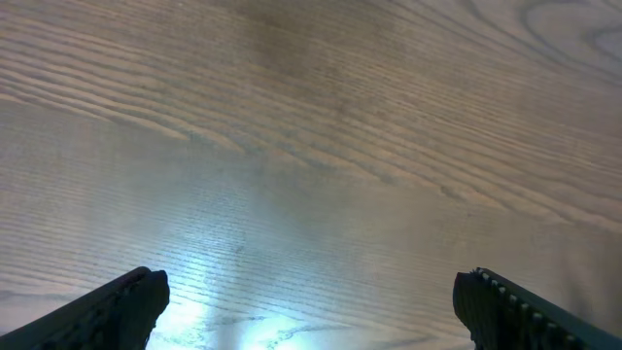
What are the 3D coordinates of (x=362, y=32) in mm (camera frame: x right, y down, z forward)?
(56, -164, 361)

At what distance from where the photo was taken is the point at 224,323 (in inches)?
14.13

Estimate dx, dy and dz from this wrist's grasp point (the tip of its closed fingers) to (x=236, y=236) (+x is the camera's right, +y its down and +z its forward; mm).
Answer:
(-85, 35, 258)

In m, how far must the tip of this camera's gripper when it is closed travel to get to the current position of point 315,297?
0.30

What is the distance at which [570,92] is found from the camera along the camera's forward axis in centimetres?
41.5

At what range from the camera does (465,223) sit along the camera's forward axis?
40.2 centimetres

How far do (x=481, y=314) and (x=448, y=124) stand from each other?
337 mm

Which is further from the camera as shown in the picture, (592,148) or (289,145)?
(592,148)

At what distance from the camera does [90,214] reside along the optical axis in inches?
12.84

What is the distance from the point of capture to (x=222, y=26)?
0.33 m

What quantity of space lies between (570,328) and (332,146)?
12.23 inches

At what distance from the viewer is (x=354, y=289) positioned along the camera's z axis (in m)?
0.38

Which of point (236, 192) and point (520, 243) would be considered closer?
point (236, 192)

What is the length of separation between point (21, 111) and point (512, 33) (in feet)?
1.83

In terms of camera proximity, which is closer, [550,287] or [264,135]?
[264,135]

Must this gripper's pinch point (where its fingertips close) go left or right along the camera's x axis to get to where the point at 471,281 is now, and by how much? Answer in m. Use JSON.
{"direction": "right", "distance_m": 0.049}

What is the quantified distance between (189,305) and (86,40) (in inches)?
11.69

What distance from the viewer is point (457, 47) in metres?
0.38

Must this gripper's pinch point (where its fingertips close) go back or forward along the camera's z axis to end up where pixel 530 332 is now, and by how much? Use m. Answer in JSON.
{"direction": "back", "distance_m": 0.025}

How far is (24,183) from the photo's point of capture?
313 millimetres

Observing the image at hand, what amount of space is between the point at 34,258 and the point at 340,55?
0.39 m

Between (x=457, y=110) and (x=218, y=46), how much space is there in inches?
11.41

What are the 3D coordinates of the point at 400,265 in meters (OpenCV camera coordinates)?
(0.108, 0.112, 0.391)

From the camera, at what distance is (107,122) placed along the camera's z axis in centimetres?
32.2

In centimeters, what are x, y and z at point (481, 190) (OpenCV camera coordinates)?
(21.5, 1.9, 40.2)
